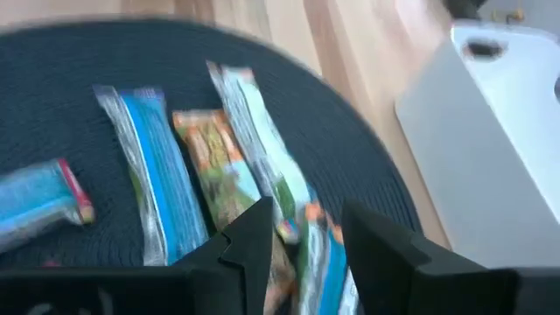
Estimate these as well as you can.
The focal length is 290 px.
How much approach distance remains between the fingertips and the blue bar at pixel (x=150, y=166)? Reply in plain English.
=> Projected onto the approach axis, the distance from the fingertips to the blue bar at pixel (x=150, y=166) comes to 0.055 meters.
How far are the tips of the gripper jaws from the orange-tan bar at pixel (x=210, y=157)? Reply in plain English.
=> The straight-line distance between the gripper tips and the orange-tan bar at pixel (x=210, y=157) is 0.091 meters.
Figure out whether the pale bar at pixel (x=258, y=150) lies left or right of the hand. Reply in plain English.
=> Measured against the claw, the pale bar at pixel (x=258, y=150) lies left.
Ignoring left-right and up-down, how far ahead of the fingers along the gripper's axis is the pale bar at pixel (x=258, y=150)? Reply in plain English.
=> Projected onto the approach axis, the distance from the fingertips to the pale bar at pixel (x=258, y=150) comes to 0.087 meters.
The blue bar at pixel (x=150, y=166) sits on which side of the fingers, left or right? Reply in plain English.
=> To grasp the blue bar at pixel (x=150, y=166), the jaws have to slide left.
